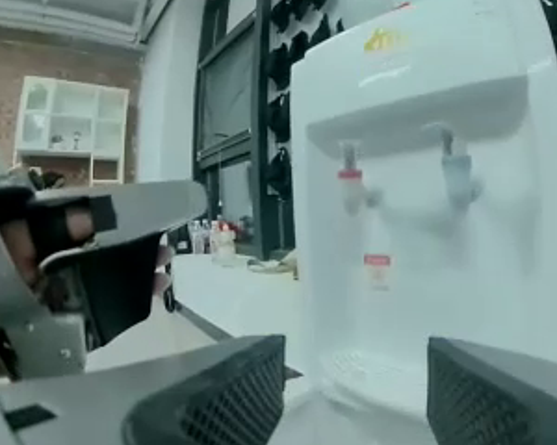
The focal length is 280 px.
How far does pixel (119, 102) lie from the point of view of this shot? 264.9 centimetres
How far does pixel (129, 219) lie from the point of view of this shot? 15.0 centimetres
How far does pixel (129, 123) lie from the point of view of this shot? 283.7 centimetres
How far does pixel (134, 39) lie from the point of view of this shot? 267.0 centimetres
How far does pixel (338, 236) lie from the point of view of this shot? 33.2 centimetres
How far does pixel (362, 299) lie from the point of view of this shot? 31.4 centimetres
